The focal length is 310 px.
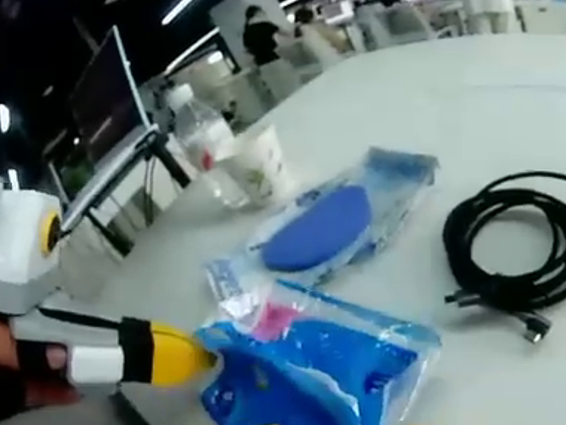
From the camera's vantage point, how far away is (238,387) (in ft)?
0.533

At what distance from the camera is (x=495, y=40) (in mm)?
633

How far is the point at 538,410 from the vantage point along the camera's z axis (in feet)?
0.288

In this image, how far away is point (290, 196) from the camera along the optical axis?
37.0 cm

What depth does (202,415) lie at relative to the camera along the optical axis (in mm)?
189

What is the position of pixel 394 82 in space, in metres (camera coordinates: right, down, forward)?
(0.210, -0.275, 0.576)

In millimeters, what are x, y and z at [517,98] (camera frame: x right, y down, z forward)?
(304, -178, 324)

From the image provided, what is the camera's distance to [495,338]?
0.430 ft

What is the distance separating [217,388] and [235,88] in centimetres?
416.5

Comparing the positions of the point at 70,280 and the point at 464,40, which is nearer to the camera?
the point at 464,40

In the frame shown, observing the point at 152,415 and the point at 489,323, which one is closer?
the point at 489,323

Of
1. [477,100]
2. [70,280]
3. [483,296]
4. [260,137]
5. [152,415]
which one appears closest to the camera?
[483,296]

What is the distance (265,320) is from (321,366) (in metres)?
0.056

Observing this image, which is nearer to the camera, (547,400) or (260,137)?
(547,400)

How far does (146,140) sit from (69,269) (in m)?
1.362

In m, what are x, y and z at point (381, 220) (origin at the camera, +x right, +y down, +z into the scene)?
(0.077, 0.005, 0.241)

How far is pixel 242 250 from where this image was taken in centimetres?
31.3

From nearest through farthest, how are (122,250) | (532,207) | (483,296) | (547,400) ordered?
(547,400), (483,296), (532,207), (122,250)

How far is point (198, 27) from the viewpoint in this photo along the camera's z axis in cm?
423.3

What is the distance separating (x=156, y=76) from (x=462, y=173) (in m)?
5.294

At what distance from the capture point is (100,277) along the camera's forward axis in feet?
4.797

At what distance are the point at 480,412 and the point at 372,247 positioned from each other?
140 millimetres

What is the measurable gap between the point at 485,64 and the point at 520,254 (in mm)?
521
